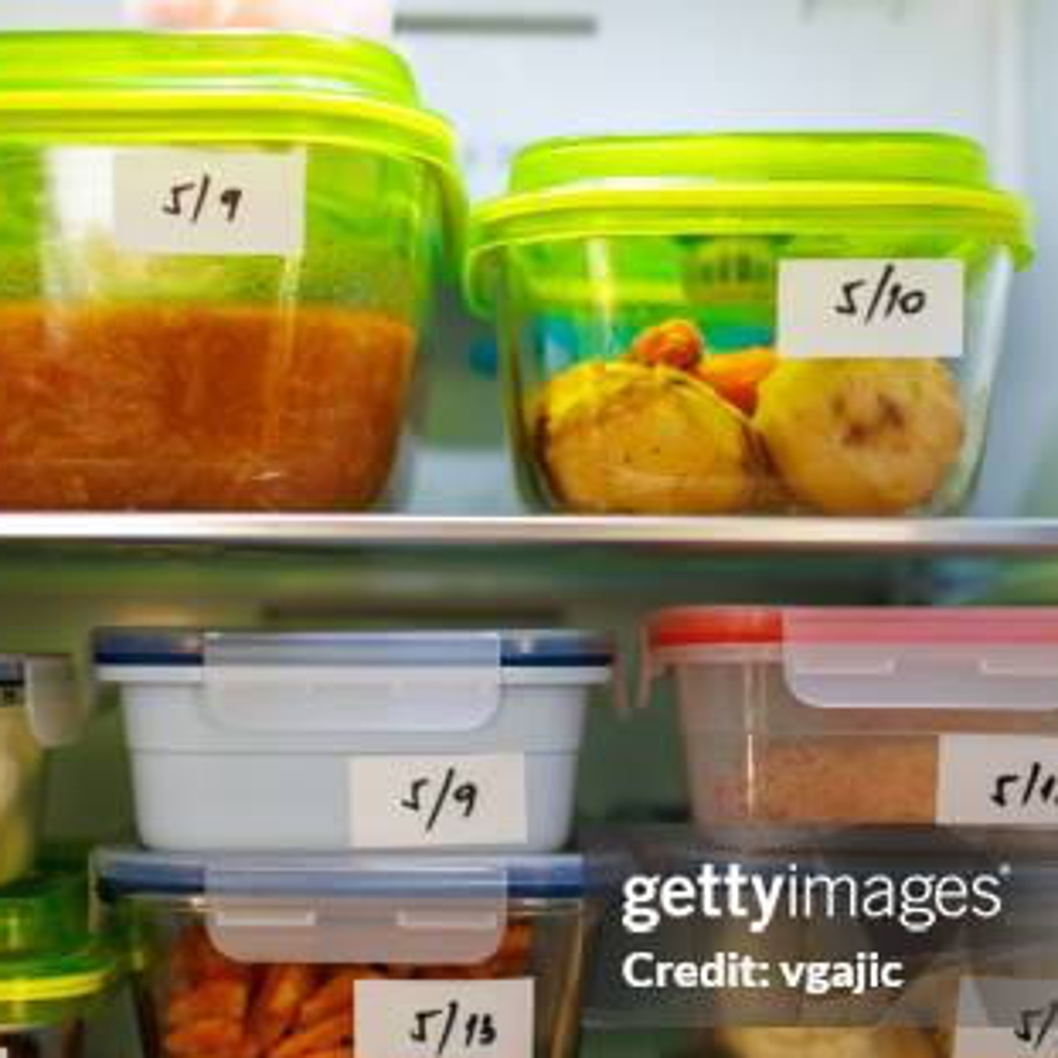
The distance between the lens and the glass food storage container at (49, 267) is 81 centimeters.
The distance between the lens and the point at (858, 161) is 84 centimeters.
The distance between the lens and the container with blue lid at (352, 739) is 82 centimeters.
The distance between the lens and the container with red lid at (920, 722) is 82 centimeters.
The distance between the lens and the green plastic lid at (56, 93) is 80 centimeters.
